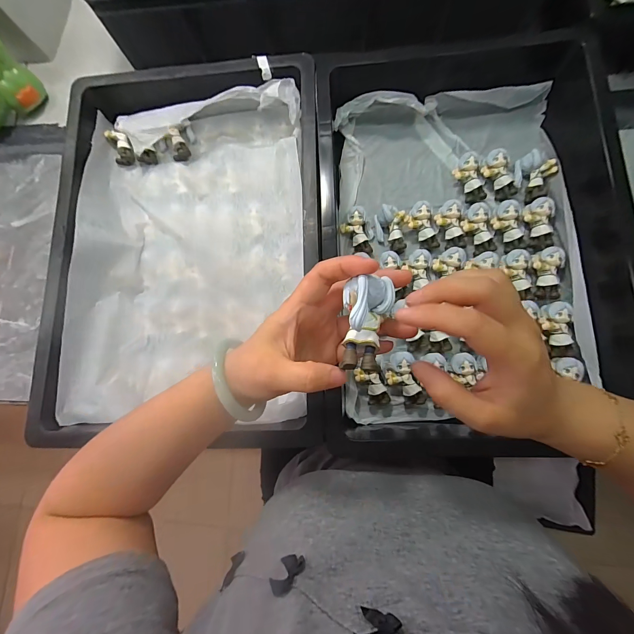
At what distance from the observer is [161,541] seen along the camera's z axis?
0.549 meters

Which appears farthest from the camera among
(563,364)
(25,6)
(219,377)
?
(25,6)

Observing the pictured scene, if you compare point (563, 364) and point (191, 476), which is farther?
point (191, 476)

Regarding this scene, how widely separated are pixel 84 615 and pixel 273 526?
11.8 cm

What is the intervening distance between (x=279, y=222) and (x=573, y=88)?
36.8 cm

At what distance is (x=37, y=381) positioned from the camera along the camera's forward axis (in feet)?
1.071

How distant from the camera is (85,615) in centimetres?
18.3

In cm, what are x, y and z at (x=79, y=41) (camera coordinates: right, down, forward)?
(-39.5, -45.8, 51.4)

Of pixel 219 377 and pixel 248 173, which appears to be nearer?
pixel 219 377

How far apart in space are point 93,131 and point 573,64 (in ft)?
1.908

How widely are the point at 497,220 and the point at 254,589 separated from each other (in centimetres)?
43.8

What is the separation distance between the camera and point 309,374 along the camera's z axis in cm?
18.5

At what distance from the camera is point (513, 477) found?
3.386ft

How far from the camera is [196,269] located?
0.399m

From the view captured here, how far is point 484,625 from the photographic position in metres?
0.172

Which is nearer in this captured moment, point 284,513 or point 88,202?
point 284,513

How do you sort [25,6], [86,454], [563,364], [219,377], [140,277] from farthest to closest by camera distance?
[25,6] → [140,277] → [563,364] → [86,454] → [219,377]

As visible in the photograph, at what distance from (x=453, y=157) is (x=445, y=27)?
16.9cm

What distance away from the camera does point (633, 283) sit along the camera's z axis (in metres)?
0.290

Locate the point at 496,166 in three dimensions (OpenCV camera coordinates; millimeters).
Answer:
(226, -190, 390)

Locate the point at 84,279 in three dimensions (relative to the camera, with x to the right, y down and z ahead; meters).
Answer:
(-0.274, -0.045, 0.363)

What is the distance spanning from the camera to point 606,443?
0.195 metres

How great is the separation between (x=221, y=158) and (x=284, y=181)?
0.320 ft
